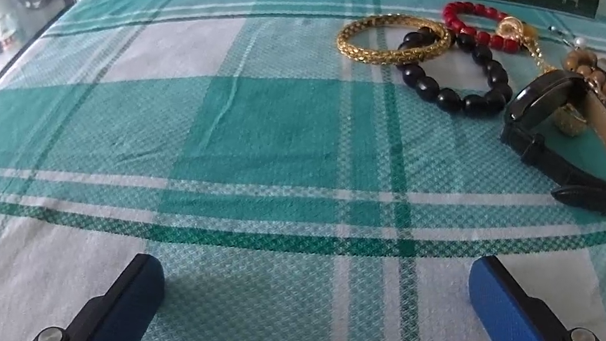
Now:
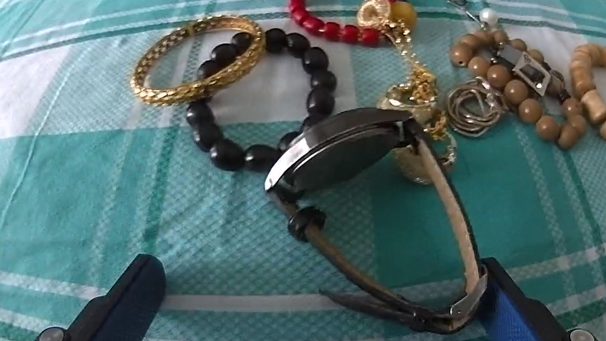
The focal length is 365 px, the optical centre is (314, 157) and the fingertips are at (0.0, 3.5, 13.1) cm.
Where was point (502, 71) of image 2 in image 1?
[600, 75]
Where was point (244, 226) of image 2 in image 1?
[470, 150]
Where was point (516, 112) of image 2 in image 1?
out of view
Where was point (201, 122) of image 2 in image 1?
[421, 78]
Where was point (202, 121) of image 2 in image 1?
[422, 77]
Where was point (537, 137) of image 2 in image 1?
out of view
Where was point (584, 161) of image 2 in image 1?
out of view
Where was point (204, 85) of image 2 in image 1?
[422, 52]
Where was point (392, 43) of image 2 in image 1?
[527, 50]
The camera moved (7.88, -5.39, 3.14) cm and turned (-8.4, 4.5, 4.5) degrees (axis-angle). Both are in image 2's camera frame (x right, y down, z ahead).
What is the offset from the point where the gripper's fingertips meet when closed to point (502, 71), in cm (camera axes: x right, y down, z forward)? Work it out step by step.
In image 1: (600, 75)
Lens distortion: too large to triangulate
Estimated depth ≈ 15.0 cm
Right of the camera ≈ 8.7 cm
Down from the camera ≈ -4.0 cm
Offset = (right, down, depth) - fingertips = (8.7, -4.0, 15.0) - (0.0, 3.5, 13.1) = (8.7, -7.5, 1.9) cm
Between the fingers? no
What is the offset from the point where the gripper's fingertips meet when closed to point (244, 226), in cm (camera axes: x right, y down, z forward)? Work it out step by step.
In image 1: (470, 150)
Lens distortion: small
Corrected for the turn = (470, 150) rotated by (8.4, -4.5, -4.5) degrees = (436, 86)
Shift in x = 436 - 244 = 192 px
Pixels from centre = 436 - 314 = 122 px
Depth = (focal length · move right - pixels from centre · move ahead) / shift = (365 · 7.88 - 122 · 3.14) / 192 = (2876.2 - 383.08) / 192 = 2493.12 / 192 = 13.0 cm
Right of the camera = (x - centre x) · depth / focal length = (244 - 314) · 13.0 / 365 = -2.5 cm
Down from the camera = (y - centre y) · depth / focal length = (226 - 157) · 13.0 / 365 = 2.5 cm
Offset = (right, down, depth) - fingertips = (-2.5, 2.5, 13.0) - (0.0, 3.5, 13.1) = (-2.5, -1.0, -0.1) cm
Between the fingers? maybe
